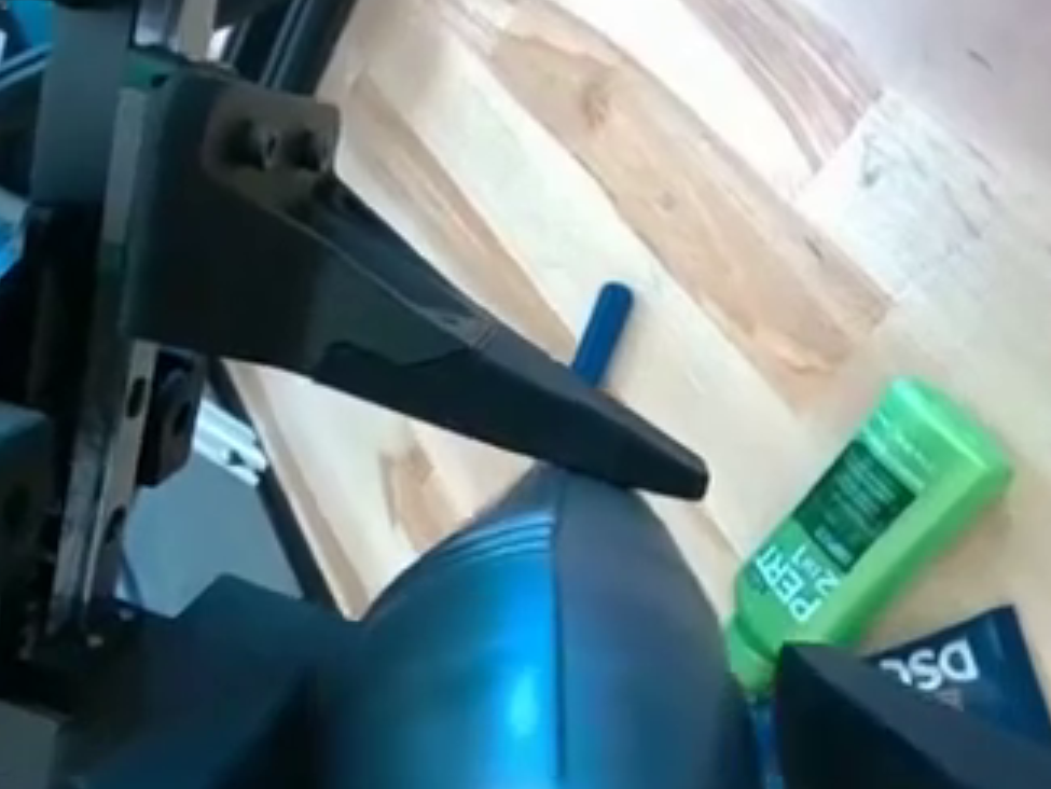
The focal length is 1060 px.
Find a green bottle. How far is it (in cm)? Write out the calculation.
Pixel: (920, 470)
Opposite edges: (806, 498), (897, 590)
Apparent span = √((897 − 806)² + (590 − 498)²) = 129 px
True span ≈ 3.4 cm
Distance from the camera = focal length × true span ÷ apparent span = 1060 × 3.4 ÷ 129 = 27.9 cm
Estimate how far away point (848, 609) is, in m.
0.28
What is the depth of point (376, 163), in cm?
49.4
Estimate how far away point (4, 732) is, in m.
0.13
